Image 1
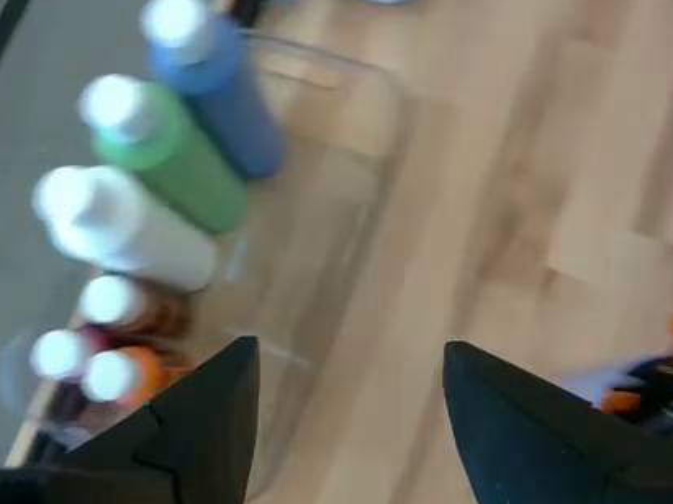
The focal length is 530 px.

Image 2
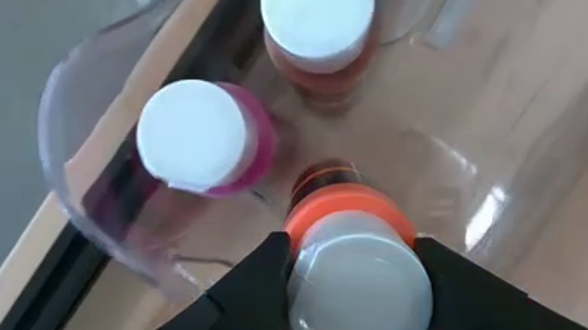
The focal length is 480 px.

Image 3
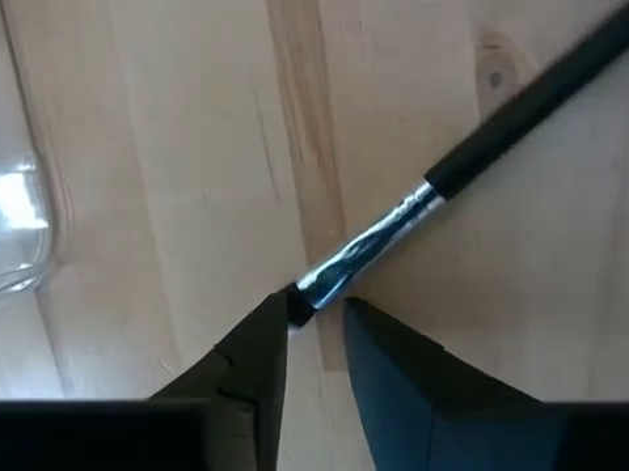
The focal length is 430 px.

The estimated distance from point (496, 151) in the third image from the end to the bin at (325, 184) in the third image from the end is 128 millimeters.
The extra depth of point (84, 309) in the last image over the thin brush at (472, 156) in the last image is 31 millimeters.
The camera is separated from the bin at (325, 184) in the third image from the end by 403 millimeters.
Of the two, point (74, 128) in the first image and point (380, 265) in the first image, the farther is point (74, 128) in the first image.
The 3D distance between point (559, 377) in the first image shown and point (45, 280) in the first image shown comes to 1284 millimeters.
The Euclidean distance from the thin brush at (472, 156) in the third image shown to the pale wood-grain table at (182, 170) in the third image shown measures 70 millimeters.
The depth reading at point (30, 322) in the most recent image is 131 millimeters.
